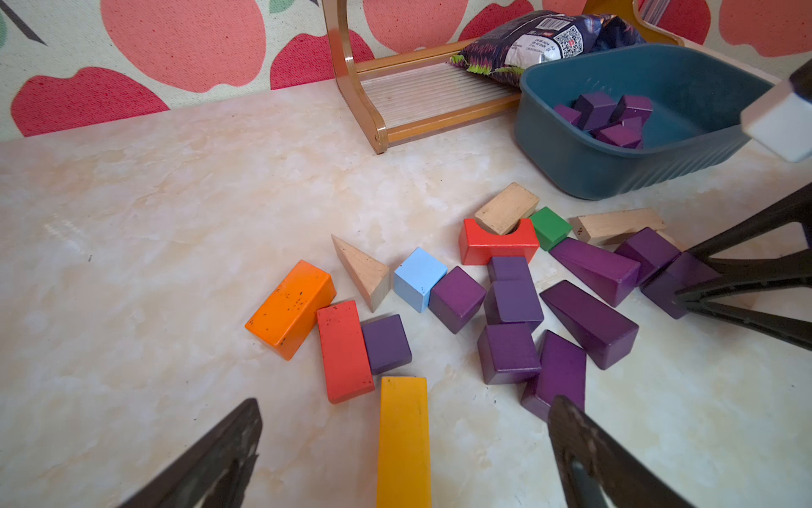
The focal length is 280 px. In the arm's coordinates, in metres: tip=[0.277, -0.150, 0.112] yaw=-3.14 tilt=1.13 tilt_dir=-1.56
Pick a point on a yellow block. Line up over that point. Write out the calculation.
Yellow block: pixel (402, 439)
Going straight down, the gripper lands at: (402, 439)
Offset right in the picture ~ 0.001 m
Offset up in the picture ~ 0.000 m
Picture right, in the arm's axes = (cos(yaw), sin(yaw)) = (cos(-3.14), sin(-3.14)) = (-1.000, -0.002)
Picture up, in the arm's axes = (-sin(yaw), cos(yaw)) = (0.002, -1.000)
Move = offset right * picture right + offset up * picture up = 0.001 * (-1.000, -0.002) + 0.000 * (0.002, -1.000) = (-0.001, 0.000) m
Goal = tip + move = (0.277, -0.150) + (-0.001, 0.000) = (0.276, -0.150) m
Length of the move = sqrt((-0.001)**2 + 0.000**2) = 0.001 m
Lined up to begin with (within 0.02 m)? 0.001 < 0.02, so yes
